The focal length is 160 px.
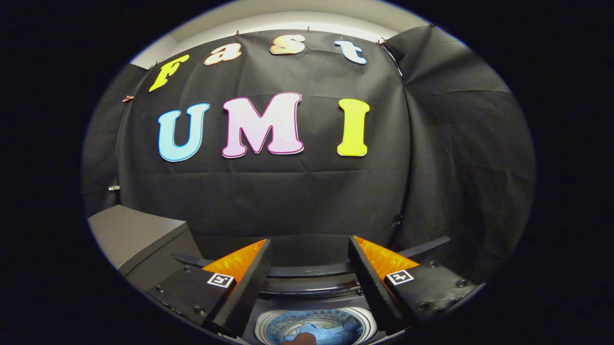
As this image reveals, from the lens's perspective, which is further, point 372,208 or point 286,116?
point 372,208

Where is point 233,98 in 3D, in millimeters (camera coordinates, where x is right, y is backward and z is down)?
(-347, -561, -415)

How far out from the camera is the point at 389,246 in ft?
2.631

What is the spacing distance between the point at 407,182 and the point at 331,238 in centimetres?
54.1

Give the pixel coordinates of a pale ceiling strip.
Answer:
(288, 17)

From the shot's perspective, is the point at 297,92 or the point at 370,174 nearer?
the point at 297,92

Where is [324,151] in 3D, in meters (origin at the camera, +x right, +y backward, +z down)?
(0.064, -0.662, -0.136)

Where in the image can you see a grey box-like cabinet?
(134, 235)

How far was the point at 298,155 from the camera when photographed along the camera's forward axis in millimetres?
648

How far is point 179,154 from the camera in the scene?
0.545 metres

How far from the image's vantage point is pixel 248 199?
2.091 feet

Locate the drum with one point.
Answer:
[268, 323]

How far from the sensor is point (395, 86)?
26.19 inches

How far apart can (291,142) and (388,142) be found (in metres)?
0.477

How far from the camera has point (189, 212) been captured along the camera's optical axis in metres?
0.593

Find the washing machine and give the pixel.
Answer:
(314, 306)

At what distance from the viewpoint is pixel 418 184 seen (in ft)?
2.247

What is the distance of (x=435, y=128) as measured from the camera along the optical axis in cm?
53.8

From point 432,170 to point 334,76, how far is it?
28.23 inches

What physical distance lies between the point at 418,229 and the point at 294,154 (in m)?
0.774
